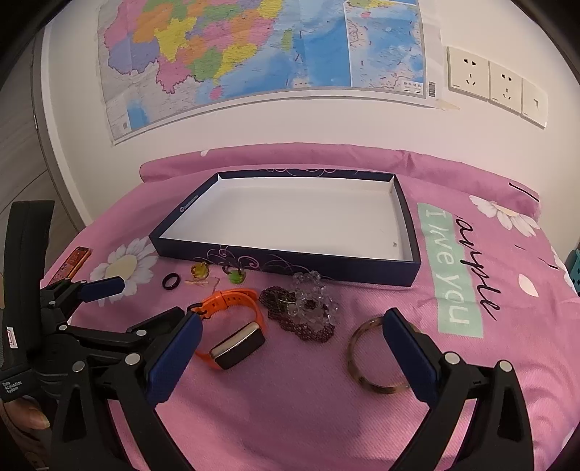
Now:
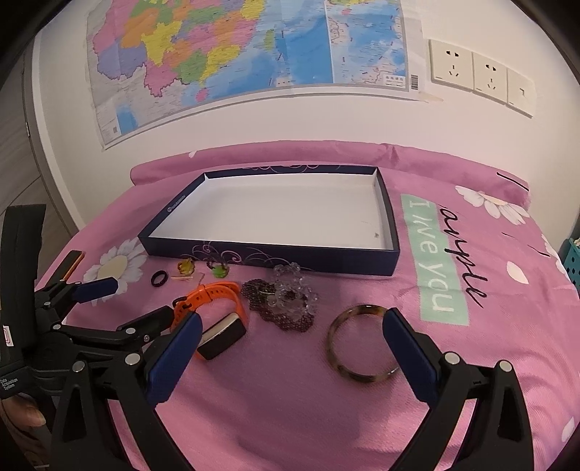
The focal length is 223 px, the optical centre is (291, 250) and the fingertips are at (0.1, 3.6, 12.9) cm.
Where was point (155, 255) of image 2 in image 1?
[167, 257]
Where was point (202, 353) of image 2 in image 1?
[219, 363]
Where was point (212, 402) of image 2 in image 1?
[230, 413]
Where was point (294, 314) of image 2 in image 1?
[315, 325]
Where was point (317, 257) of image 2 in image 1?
[337, 266]
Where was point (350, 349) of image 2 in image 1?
[371, 360]
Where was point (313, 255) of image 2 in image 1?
[333, 264]
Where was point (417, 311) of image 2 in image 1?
[435, 323]
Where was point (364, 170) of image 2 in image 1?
[382, 177]
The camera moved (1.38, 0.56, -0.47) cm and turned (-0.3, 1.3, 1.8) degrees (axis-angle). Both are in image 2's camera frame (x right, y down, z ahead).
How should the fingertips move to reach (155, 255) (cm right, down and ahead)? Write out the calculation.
In image 1: (167, 257)
Lens distortion: too large to triangulate
Depth ~ 24.8 cm
Right of the camera ~ -17.4 cm
Down from the camera ~ 0.7 cm
From the fingertips = (right, down, depth) - fingertips = (-17.4, 0.7, 24.8) - (0.1, 3.6, 12.9) = (-17.5, -2.9, 11.9) cm
Between the fingers? no
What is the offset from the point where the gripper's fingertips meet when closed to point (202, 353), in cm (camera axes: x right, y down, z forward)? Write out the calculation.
In image 1: (219, 363)
Lens distortion: too large to triangulate
Depth ~ 13.9 cm
Right of the camera ~ -6.4 cm
Down from the camera ~ 7.4 cm
From the fingertips = (right, down, depth) - fingertips = (-6.4, 7.4, 13.9) - (0.1, 3.6, 12.9) = (-6.5, 3.8, 1.0) cm
Between the fingers? no
